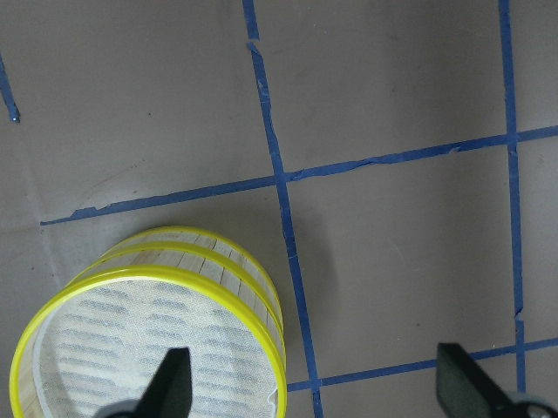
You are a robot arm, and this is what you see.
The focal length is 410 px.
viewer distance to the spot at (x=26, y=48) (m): 0.38
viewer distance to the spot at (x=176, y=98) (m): 0.39
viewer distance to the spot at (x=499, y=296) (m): 0.44
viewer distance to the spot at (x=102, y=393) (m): 0.36
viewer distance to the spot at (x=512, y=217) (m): 0.42
